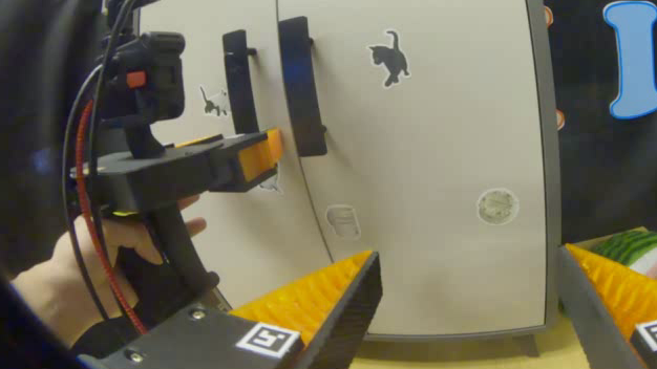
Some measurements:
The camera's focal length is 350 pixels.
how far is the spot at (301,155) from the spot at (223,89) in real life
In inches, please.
5.6 in.
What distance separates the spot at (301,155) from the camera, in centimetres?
32.6 cm.
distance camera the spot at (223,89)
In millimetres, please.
371 mm.
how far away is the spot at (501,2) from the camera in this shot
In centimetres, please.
22.2 cm.
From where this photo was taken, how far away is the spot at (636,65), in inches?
16.0 in.
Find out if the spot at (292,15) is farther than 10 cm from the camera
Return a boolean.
True
